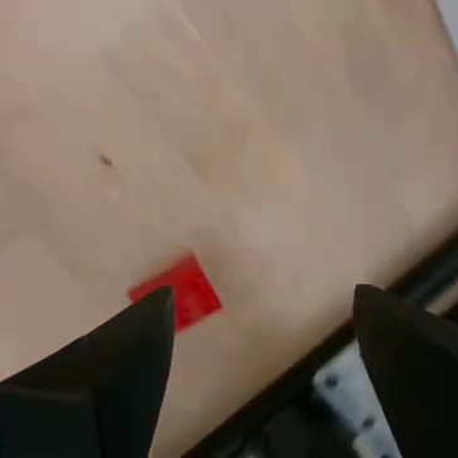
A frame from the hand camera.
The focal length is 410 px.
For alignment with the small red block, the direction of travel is left.
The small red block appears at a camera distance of 0.254 m.
